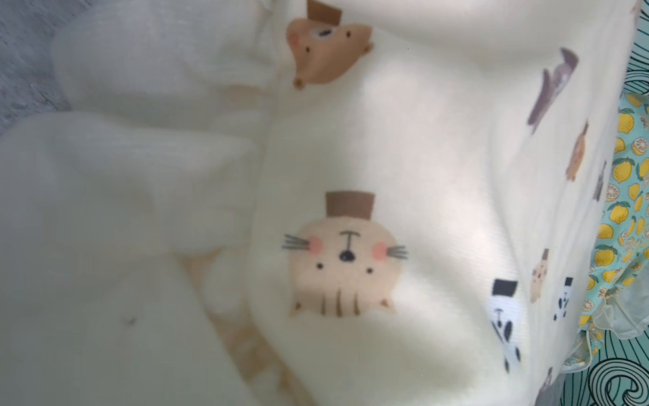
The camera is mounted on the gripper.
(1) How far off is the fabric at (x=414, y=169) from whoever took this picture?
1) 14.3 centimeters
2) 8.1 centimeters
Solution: 2
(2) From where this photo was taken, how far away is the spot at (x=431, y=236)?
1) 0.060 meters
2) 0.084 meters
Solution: 2
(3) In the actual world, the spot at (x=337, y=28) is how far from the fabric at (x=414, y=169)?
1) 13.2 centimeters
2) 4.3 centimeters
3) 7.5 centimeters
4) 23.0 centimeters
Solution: 2
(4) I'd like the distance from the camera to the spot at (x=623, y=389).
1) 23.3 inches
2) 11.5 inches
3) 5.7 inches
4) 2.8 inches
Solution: 1
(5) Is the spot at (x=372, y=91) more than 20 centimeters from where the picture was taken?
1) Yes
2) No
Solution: 2
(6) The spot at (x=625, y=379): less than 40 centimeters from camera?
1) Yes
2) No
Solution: 2
